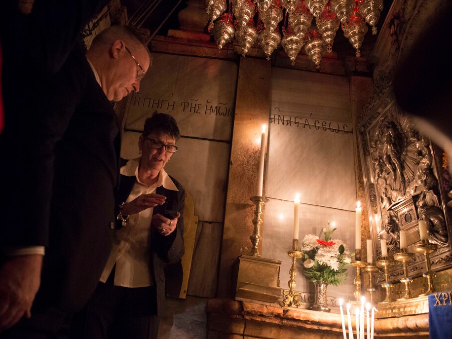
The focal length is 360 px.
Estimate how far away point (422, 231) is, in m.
2.289
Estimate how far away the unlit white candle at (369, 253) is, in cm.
286.3
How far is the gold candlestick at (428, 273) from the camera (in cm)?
227.7
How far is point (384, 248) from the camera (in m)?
2.756
